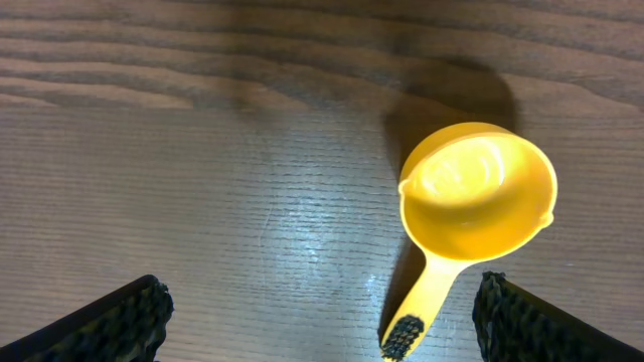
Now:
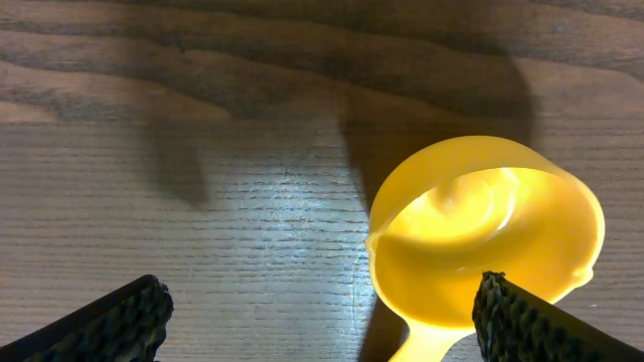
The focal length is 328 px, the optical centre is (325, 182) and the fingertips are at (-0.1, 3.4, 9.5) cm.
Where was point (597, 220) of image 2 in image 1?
[551, 178]
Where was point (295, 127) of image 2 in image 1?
[350, 116]
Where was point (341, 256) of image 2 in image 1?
[377, 214]
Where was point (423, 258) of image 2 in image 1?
[438, 215]
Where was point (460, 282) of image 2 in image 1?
[464, 232]
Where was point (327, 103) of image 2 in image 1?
[373, 100]
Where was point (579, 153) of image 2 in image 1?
[551, 142]
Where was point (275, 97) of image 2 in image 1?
[338, 95]
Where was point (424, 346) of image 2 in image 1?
[437, 273]
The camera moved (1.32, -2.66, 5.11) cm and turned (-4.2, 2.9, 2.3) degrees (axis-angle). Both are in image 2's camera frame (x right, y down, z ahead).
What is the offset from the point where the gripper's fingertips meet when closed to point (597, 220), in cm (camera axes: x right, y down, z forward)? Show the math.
In image 1: (551, 178)
Lens distortion: small
Without the rotation = (551, 178) rotated by (4.2, -2.9, -2.3) degrees = (527, 146)
Disparity in y = 146 - 220 = -74 px
Pixels from centre = 146 - 182 = -36 px
Depth = (focal length × move down - pixels from centre × move ahead) / disparity = (328 × (-2.66) - (-36) × 5.11) / (-74) = (-872.48 - (-183.96)) / (-74) = -688.52 / (-74) = 9.3 cm
Right of the camera = (x - centre x) × depth / focal length = (597 - 325) × 9.3 / 328 = 7.7 cm
Down from the camera = (y - centre y) × depth / focal length = (220 - 182) × 9.3 / 328 = 1.1 cm
From the fingertips = (right, down, depth) - fingertips = (7.7, 1.1, 9.3) - (-0.1, 3.4, 9.5) = (7.8, -2.3, -0.2) cm
Between the fingers? no
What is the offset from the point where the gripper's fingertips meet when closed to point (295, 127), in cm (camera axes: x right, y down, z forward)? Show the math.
In image 1: (350, 116)
Lens distortion: small
Without the rotation = (350, 116) rotated by (4.2, -2.9, -2.3) degrees = (330, 90)
Disparity in y = 90 - 127 = -37 px
Pixels from centre = 90 - 182 = -92 px
Depth = (focal length × move down - pixels from centre × move ahead) / disparity = (328 × (-2.66) - (-92) × 5.11) / (-37) = (-872.48 - (-470.12)) / (-37) = -402.36 / (-37) = 10.9 cm
Right of the camera = (x - centre x) × depth / focal length = (295 - 325) × 10.9 / 328 = -1.0 cm
Down from the camera = (y - centre y) × depth / focal length = (127 - 182) × 10.9 / 328 = -1.8 cm
From the fingertips = (right, down, depth) - fingertips = (-1.0, -1.8, 10.9) - (-0.1, 3.4, 9.5) = (-0.9, -5.2, 1.4) cm
Between the fingers? no
